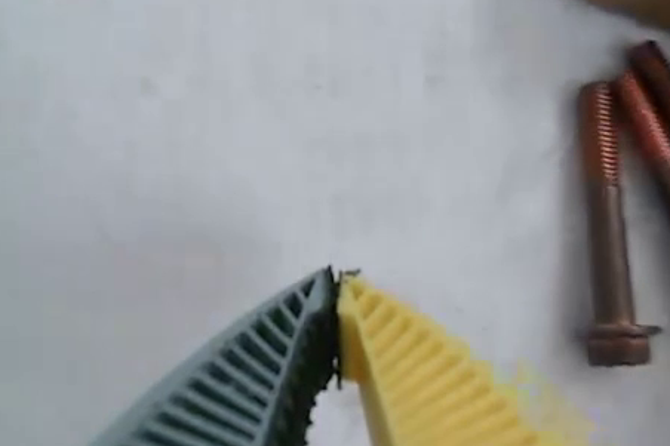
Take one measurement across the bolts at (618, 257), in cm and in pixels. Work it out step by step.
Real size ≈ 6.7 cm
Opposite edges: (615, 118), (622, 364)
Size in the image = sqrt((622 - 615)^2 + (364 - 118)^2) = 246 px
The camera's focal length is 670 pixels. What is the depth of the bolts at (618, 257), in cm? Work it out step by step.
Depth = focal length * real size / size in the image = 670 * 6.7 / 246 = 18.2 cm
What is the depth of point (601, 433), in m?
0.17
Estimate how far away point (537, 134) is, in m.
0.19
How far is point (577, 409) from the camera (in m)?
0.17
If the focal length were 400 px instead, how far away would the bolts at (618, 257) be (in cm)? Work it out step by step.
Depth = focal length * real size / size in the image = 400 * 6.7 / 246 = 10.9 cm
